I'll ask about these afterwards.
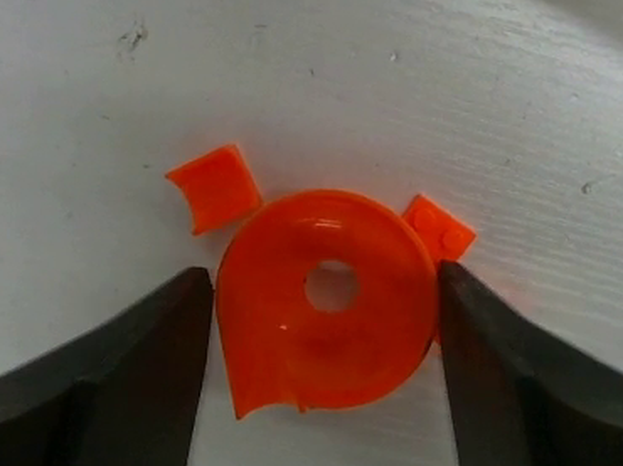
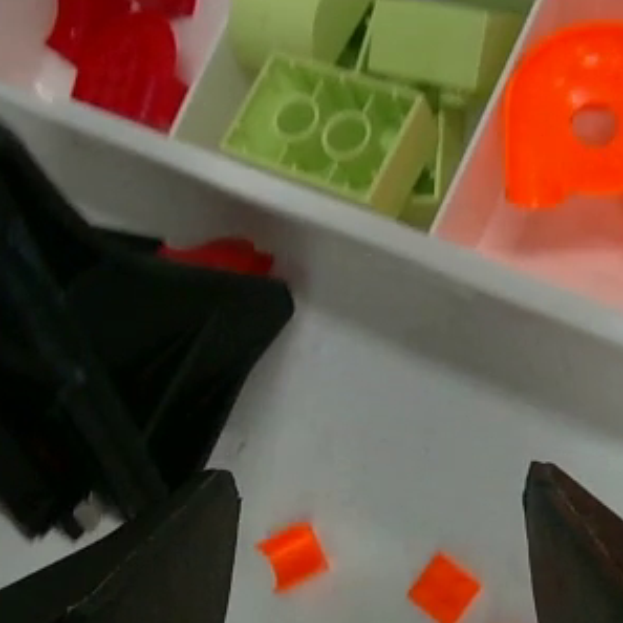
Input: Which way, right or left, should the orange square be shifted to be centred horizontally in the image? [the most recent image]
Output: Left
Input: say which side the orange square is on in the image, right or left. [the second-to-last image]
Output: Left
